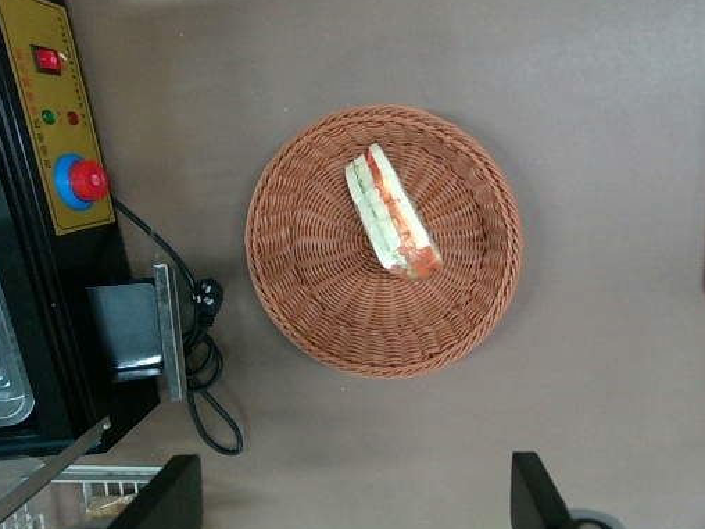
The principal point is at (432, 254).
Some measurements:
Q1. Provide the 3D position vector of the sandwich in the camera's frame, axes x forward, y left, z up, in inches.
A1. [20.8, 1.6, 1.6]

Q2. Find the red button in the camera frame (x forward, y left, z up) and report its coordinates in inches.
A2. [21.6, 13.9, 3.0]

